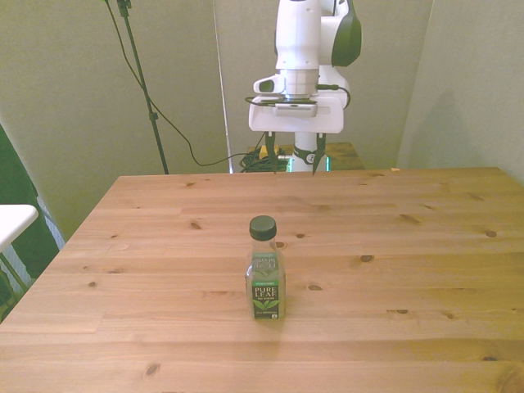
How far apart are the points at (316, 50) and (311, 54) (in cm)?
1.4
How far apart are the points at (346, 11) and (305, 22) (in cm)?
17.9
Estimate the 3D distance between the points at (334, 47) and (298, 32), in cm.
11.1
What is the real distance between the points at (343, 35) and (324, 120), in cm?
17.3
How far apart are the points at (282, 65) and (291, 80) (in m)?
0.036
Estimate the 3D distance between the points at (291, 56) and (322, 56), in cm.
10.2
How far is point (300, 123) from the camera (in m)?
0.676
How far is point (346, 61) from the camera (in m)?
0.678
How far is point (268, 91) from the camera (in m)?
0.647
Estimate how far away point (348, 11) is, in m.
0.695
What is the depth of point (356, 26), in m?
0.655
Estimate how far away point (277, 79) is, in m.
0.632
